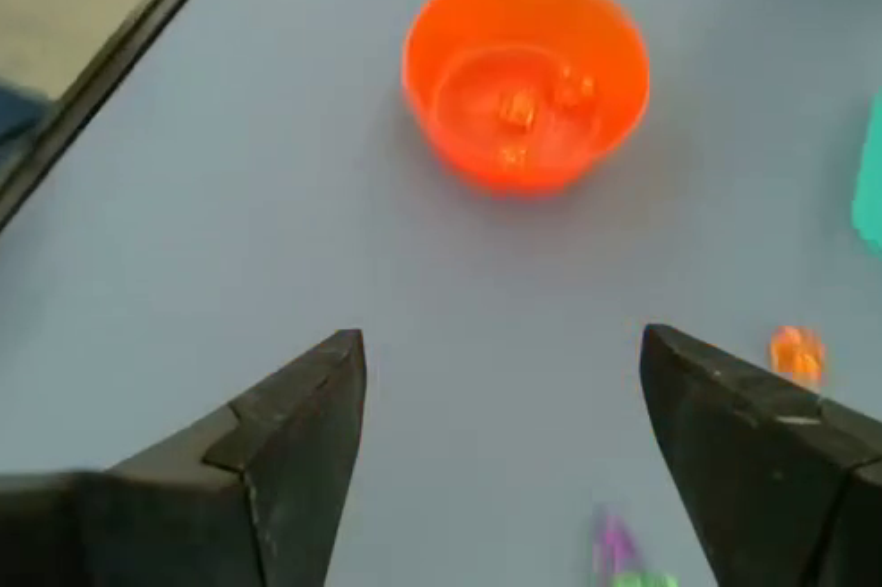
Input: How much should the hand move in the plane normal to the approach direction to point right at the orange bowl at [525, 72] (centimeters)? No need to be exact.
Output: Aligning the claw with the orange bowl at [525, 72] in the end effector's frame takes 3 centimeters to the right and 4 centimeters up.
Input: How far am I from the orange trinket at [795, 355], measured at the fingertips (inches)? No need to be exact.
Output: Close to 9 inches.
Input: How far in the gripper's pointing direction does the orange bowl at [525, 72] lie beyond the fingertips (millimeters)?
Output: 244 millimeters along the approach axis.
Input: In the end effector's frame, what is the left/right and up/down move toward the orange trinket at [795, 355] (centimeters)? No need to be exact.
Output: Go 15 centimeters to the right and 8 centimeters down.
